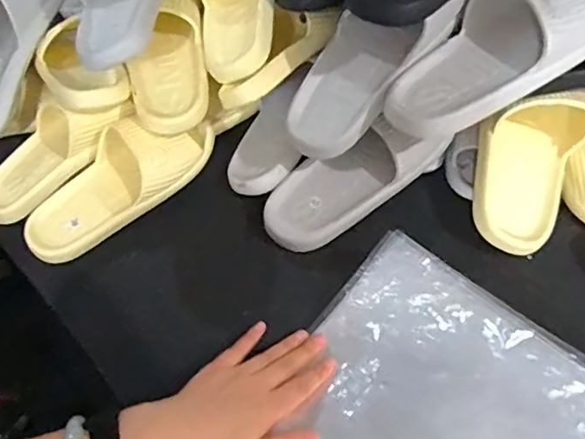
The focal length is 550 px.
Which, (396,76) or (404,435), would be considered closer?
(404,435)

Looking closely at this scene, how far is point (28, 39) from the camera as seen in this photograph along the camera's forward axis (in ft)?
2.268

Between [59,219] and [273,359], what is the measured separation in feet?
0.985

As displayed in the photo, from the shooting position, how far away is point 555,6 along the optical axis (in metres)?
0.532

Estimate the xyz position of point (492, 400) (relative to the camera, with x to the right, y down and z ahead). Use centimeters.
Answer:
(16.6, 15.0, 46.7)

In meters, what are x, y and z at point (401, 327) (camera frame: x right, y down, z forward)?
(0.099, 0.099, 0.511)

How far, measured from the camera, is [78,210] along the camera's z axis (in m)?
0.624

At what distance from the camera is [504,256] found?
0.599 m

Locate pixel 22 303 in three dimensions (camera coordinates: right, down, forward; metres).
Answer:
(-0.496, 0.155, 0.996)

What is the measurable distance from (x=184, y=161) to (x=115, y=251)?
0.129 m

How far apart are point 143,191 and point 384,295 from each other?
0.946ft

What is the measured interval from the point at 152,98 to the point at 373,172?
10.58 inches

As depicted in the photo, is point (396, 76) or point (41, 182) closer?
point (396, 76)

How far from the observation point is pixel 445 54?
1.897 feet

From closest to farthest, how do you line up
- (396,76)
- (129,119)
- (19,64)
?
(396,76) < (129,119) < (19,64)

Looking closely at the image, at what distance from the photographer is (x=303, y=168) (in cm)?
63.3

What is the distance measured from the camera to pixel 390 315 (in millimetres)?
517

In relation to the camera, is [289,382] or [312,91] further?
[312,91]

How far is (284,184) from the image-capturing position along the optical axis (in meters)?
0.625

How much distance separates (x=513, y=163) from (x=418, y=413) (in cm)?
28.6

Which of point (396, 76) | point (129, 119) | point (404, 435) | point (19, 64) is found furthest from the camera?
point (19, 64)

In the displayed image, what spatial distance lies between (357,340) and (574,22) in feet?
1.179

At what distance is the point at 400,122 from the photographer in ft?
1.810
